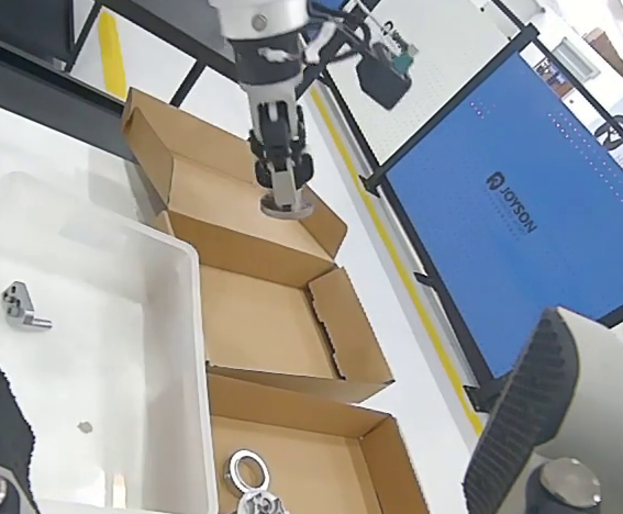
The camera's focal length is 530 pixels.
[INFO] closest to lens, point (146, 153) or point (234, 408): point (234, 408)
[INFO] point (91, 400) distance from lens (centimeters): 45.2
[INFO] sensor-to-point (437, 248) distance (centimeters): 328.2
[INFO] camera depth of point (158, 12) (centimeters): 86.6
[INFO] point (544, 112) z-depth (centimeters): 335.9
